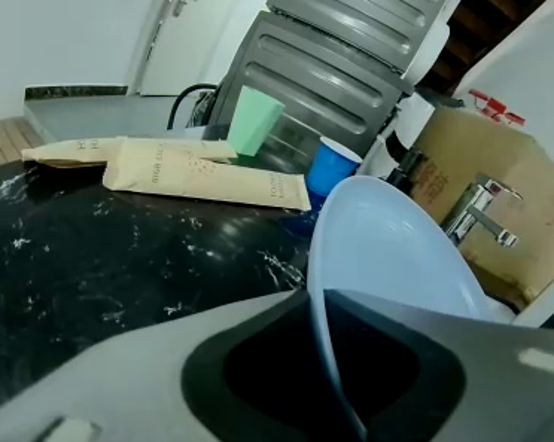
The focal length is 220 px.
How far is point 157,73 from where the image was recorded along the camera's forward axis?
1782mm

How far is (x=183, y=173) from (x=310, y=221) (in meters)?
0.146

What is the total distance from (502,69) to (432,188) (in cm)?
158.7

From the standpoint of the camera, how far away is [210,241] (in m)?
0.170

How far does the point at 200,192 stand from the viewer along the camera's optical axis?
19.6 centimetres

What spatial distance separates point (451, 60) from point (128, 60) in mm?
2799

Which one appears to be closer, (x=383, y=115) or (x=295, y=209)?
(x=295, y=209)

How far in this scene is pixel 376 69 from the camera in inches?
19.23

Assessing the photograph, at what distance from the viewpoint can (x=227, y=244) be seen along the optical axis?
0.176 meters

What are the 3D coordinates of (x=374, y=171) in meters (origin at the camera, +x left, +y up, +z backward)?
(-0.574, 0.282, -1.221)

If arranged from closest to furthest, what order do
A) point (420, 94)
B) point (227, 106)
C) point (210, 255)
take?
point (210, 255), point (227, 106), point (420, 94)

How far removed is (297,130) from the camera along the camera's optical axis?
0.637m

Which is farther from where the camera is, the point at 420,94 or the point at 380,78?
the point at 420,94

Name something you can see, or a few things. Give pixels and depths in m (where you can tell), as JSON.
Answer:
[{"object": "faucet", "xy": [477, 212], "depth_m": 0.292}, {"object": "cardboard box", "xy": [547, 198]}, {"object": "grey ribbed panel", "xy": [365, 2], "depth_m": 0.401}]

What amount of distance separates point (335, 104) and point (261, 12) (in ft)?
1.202

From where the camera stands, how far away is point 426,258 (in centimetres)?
18.7

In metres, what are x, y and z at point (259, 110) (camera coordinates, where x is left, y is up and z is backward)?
(0.027, 0.151, -0.288)

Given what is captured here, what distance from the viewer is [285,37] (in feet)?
1.692
